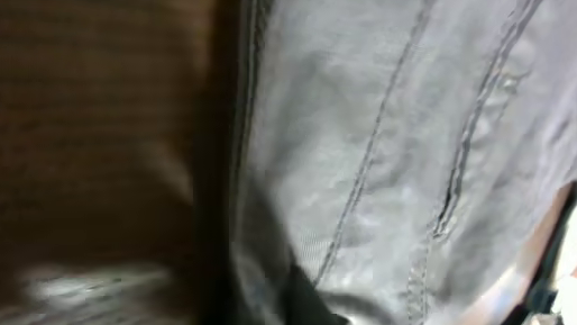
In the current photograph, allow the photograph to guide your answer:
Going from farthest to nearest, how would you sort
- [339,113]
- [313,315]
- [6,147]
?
[339,113] → [313,315] → [6,147]

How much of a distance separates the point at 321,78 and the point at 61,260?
66 millimetres

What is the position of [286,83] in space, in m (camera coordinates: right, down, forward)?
(-0.001, -0.017, 0.080)

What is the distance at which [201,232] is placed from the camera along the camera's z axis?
0.267ft

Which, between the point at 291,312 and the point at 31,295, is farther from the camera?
the point at 291,312

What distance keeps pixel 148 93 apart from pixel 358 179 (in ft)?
0.237

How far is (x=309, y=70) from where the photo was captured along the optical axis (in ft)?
0.274

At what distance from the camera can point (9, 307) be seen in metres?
0.058

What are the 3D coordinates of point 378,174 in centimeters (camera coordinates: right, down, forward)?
(3.0, 0.4, 12.3)

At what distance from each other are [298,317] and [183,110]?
46 mm

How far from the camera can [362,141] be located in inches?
4.30

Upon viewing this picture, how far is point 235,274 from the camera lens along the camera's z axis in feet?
0.277

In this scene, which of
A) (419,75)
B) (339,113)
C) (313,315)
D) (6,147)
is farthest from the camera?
(419,75)

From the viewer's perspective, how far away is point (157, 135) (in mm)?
66

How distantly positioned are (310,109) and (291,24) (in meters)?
0.021

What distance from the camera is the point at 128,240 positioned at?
0.226 feet

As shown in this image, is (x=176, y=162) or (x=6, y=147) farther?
(x=176, y=162)

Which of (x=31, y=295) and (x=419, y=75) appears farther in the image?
(x=419, y=75)

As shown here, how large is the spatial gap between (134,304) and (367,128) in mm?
77

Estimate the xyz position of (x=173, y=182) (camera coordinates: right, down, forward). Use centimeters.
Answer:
(-2.3, 0.4, 7.2)

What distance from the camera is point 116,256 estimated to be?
0.068 metres

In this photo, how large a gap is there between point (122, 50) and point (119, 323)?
5.5 centimetres

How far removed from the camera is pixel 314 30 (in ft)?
0.263
